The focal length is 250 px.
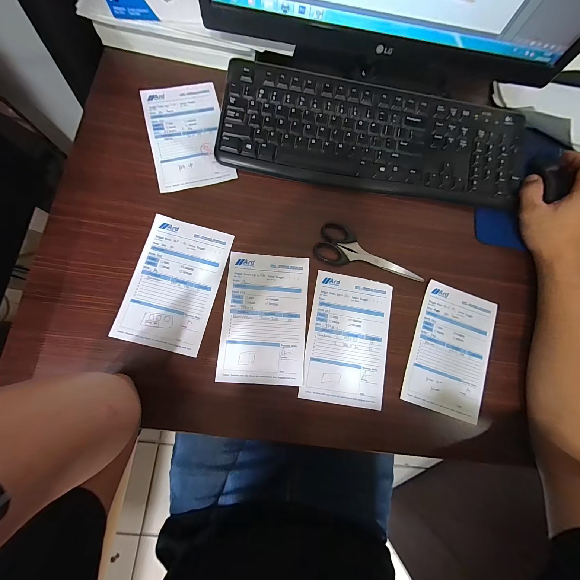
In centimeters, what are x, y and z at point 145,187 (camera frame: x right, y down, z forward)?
(-19.4, -13.7, 33.0)

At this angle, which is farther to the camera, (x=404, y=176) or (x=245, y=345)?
(x=404, y=176)

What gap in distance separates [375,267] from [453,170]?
0.182m

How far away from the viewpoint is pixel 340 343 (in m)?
0.317

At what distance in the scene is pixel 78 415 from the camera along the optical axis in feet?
0.399

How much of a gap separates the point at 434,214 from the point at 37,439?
1.433ft

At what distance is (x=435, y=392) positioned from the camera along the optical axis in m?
0.317

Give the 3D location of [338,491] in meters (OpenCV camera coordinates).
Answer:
(0.079, 0.326, 0.398)

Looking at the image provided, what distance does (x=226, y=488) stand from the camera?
1.322 ft

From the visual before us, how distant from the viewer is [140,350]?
29.4 cm

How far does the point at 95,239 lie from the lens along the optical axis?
0.313 m

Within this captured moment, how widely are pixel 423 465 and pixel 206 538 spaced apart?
98.3 cm

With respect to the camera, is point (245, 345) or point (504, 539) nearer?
point (245, 345)

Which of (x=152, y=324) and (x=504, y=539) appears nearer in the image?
(x=152, y=324)

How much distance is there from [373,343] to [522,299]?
22.4 centimetres

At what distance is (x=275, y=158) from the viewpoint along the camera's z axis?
33.5cm

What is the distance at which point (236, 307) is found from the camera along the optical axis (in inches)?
12.32

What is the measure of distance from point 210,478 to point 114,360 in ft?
0.876

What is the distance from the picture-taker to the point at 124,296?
0.302 metres

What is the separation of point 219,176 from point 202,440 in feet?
1.444

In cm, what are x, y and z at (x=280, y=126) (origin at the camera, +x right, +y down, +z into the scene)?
(-1.3, -22.5, 33.8)
